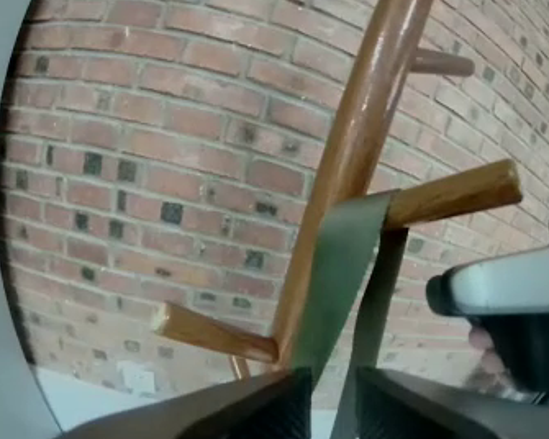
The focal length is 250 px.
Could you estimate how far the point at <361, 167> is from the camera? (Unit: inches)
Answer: 5.1in.
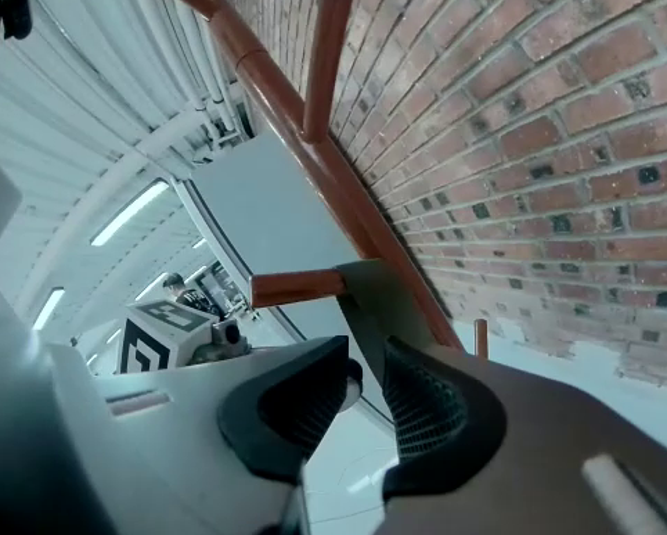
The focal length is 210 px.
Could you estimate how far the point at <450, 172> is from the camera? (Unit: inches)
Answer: 16.0in.
